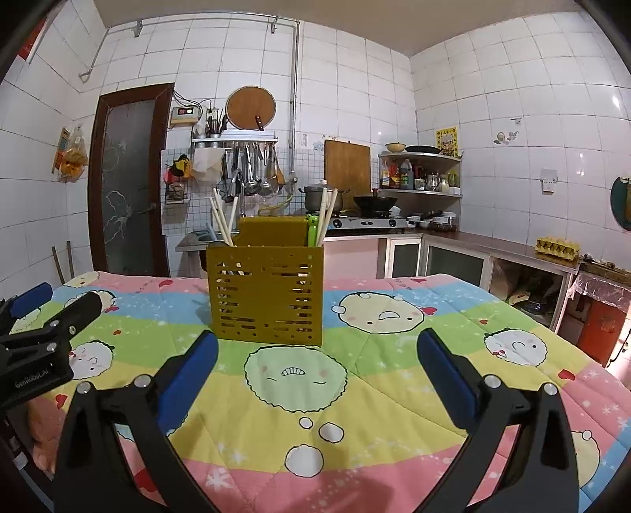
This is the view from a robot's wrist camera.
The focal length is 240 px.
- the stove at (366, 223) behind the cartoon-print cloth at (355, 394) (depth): 124 cm
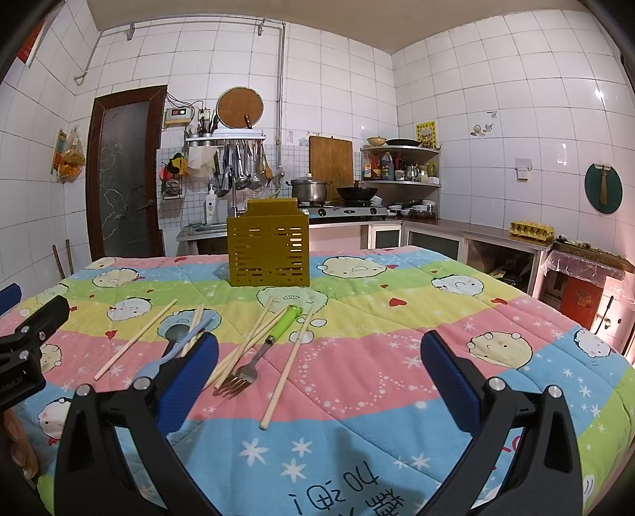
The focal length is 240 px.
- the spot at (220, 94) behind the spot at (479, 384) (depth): 138 cm
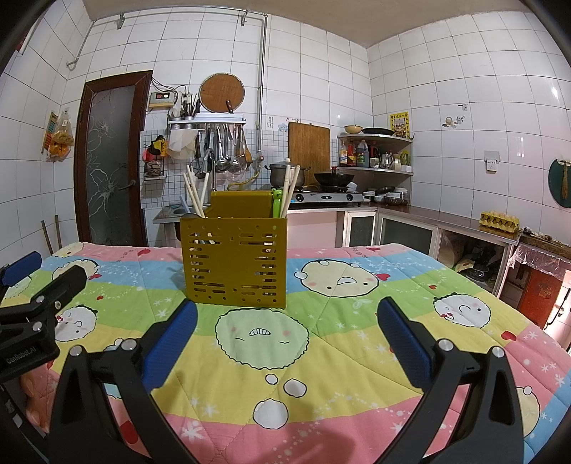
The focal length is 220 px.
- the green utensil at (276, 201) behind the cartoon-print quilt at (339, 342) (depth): 12 cm
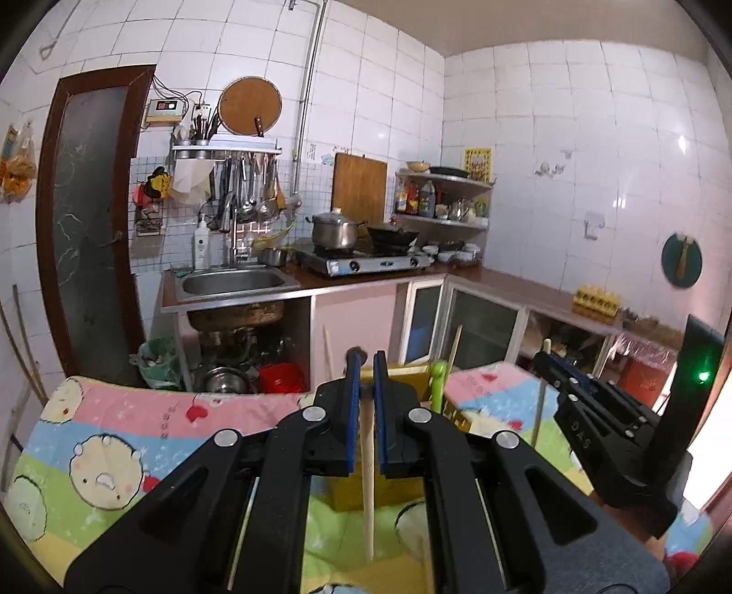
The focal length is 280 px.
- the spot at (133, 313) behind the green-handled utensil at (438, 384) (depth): 81 cm
